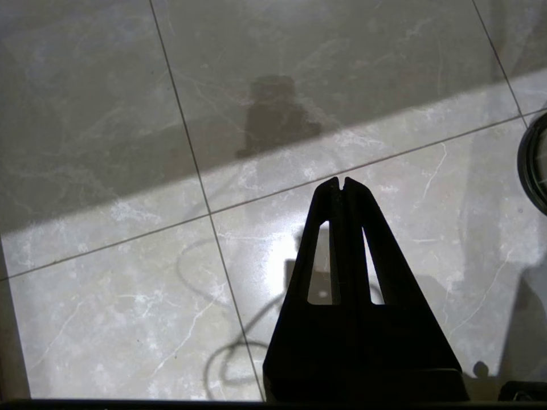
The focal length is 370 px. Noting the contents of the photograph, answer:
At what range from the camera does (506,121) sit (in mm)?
661

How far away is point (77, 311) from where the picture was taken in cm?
68.4

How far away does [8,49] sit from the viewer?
2.577 feet

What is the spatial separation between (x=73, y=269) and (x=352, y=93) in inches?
23.75

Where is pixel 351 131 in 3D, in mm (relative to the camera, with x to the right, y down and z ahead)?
(147, -138, 689)

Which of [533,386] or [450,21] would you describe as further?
[450,21]

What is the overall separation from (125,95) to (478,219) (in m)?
0.698

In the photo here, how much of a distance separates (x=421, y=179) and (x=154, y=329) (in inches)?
21.43

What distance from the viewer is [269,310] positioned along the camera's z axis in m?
0.646

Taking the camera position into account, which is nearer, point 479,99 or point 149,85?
point 479,99

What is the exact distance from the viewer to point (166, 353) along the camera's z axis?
654 millimetres

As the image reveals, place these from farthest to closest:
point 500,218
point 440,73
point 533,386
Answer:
1. point 440,73
2. point 500,218
3. point 533,386

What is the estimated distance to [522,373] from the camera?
584mm

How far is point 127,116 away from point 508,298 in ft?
2.528

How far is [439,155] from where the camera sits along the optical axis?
664mm

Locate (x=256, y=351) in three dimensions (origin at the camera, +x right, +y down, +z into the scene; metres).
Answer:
(-0.028, 0.251, 0.638)

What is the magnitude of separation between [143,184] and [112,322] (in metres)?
0.249

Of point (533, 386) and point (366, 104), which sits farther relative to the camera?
point (366, 104)

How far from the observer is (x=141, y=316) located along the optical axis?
2.194 ft

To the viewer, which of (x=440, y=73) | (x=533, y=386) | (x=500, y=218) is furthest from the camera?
(x=440, y=73)

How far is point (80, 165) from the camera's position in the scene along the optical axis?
28.62 inches

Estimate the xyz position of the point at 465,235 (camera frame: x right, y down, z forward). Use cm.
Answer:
(34.2, 5.4, 63.4)

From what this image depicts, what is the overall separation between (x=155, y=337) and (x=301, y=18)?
2.161ft
